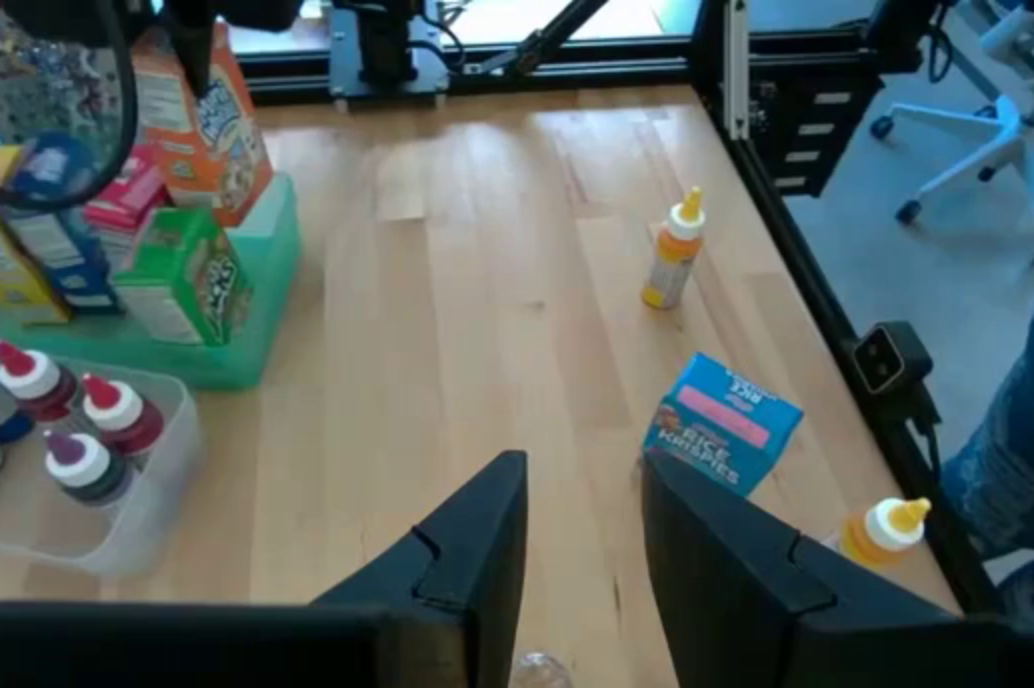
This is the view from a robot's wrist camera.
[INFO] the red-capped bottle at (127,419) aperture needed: 3.4 centimetres.
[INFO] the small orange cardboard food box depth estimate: 41.3 centimetres.
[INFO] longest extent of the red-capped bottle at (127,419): 5.0 centimetres.
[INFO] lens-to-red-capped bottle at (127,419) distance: 38.6 centimetres.
